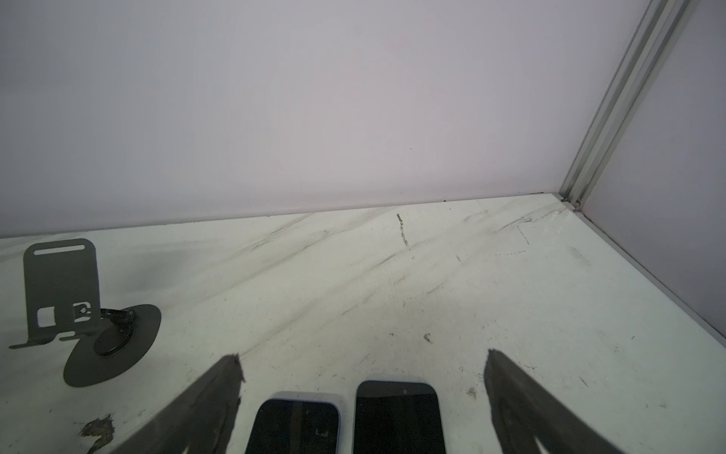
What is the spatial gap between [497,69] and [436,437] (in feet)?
1.351

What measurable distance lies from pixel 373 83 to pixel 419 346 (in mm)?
317

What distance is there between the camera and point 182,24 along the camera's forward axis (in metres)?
0.308

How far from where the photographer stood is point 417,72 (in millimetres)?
354

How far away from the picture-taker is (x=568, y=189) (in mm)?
465

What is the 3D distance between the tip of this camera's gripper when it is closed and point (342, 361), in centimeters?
17.7

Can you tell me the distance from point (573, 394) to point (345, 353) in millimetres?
205

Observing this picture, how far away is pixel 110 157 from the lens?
395 mm

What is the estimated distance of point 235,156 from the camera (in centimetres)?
40.6

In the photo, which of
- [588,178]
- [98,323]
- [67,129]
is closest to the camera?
[98,323]

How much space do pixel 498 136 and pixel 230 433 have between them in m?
0.466

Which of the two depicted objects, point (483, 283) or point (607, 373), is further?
point (483, 283)

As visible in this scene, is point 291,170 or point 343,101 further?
point 291,170

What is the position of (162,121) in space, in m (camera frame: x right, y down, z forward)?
(-0.284, -0.133, 0.370)

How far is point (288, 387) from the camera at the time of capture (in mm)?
237

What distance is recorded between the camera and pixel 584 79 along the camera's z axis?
373 mm

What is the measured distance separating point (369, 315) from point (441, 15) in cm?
35.3

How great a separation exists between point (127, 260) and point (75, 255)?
0.169 metres

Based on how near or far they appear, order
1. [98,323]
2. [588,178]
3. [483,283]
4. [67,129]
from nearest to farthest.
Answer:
1. [98,323]
2. [483,283]
3. [67,129]
4. [588,178]

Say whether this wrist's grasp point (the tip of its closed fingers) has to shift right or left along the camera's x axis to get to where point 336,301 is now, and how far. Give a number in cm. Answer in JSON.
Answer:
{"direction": "left", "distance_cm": 2.5}

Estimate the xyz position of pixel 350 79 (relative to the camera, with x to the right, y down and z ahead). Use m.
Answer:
(-0.011, -0.182, 0.353)

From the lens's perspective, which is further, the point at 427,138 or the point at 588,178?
the point at 588,178

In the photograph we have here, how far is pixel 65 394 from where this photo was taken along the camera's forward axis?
240 millimetres

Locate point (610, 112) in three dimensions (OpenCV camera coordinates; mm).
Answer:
(382, -152, 387)

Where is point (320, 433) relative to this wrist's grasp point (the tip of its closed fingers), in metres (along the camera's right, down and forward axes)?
(-0.029, 0.107, 0.106)

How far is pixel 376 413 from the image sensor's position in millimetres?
209

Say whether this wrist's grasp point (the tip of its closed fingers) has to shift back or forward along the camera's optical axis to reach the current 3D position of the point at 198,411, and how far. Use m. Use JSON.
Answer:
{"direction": "back", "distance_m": 0.022}
